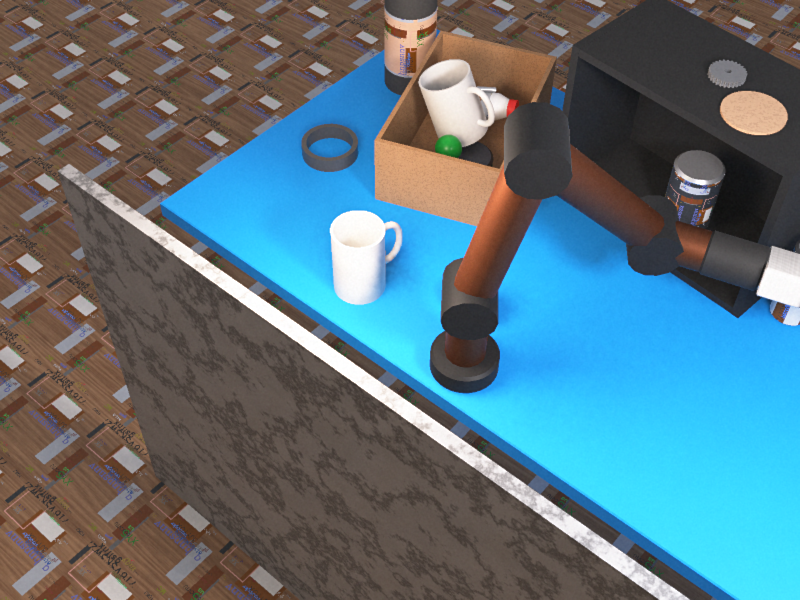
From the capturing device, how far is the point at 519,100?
1.780 metres

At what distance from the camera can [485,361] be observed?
1396mm

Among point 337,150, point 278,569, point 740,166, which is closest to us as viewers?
point 740,166

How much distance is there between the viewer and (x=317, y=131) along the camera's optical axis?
5.665ft

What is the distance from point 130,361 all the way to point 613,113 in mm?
882

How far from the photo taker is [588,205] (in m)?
1.208

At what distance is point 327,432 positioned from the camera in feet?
4.464

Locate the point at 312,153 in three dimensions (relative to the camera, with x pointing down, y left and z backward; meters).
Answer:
(-0.236, 0.141, -1.684)

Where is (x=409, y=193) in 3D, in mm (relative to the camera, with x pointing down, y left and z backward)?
(-164, -15, -1614)

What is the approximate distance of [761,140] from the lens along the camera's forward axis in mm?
1326

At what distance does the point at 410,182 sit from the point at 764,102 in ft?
1.705

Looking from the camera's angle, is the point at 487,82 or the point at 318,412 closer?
the point at 318,412

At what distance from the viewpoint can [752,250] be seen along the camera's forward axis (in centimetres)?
131.4

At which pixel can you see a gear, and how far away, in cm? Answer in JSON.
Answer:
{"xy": [727, 73], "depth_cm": 140.1}

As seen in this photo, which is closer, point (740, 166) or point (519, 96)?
point (740, 166)

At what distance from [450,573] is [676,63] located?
75.1 centimetres

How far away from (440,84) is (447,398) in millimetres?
549

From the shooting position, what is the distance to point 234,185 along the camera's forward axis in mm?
1669
